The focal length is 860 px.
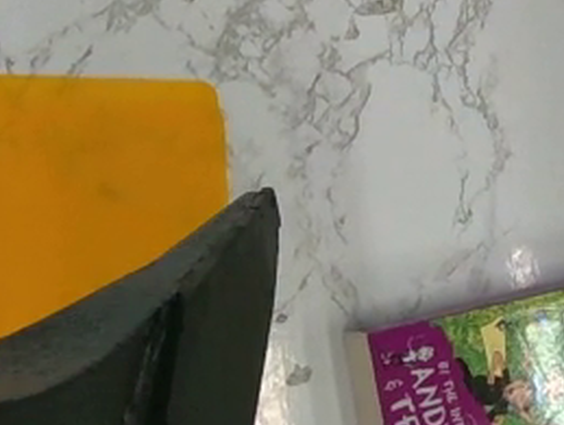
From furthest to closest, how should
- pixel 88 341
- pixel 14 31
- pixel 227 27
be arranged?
pixel 227 27
pixel 14 31
pixel 88 341

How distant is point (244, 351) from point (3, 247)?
21.9 cm

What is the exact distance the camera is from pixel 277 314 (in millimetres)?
355

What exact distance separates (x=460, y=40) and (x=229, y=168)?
13.1 centimetres

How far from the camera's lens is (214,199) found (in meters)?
0.35

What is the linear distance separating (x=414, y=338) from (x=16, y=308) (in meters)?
0.15

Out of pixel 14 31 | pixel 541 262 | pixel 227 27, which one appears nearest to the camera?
pixel 14 31

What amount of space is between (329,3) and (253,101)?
0.196 ft

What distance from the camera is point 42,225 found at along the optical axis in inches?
13.01

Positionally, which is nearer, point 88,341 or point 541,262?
point 88,341

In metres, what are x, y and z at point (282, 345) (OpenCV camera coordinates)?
(0.001, 0.052, 0.355)

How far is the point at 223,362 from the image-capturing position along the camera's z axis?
0.12 metres

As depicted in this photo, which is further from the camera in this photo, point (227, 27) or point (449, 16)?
point (449, 16)

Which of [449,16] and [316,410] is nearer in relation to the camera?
[316,410]

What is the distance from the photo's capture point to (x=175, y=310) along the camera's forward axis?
9.8 centimetres

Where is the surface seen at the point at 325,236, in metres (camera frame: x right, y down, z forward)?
(0.019, 0.010, 0.366)

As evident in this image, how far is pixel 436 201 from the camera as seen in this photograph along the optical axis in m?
0.38

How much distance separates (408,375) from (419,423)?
1.9cm

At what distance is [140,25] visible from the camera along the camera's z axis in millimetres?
351

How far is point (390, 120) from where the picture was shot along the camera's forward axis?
1.251 feet

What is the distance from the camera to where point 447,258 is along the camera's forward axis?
0.38 metres

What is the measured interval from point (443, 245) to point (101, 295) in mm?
294

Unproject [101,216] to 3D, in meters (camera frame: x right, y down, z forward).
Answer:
(-0.066, 0.000, 0.337)
